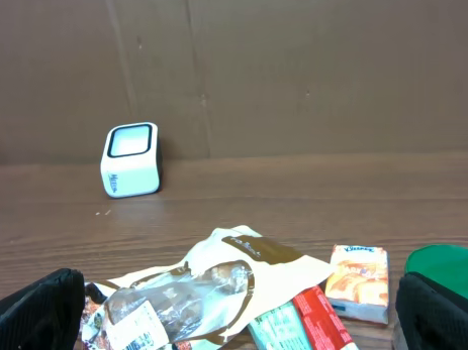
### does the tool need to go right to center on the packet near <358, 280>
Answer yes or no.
Yes.

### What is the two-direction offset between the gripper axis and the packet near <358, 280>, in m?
0.104 m to the right / 0.145 m down.

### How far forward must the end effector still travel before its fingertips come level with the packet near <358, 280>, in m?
About 0.155 m.

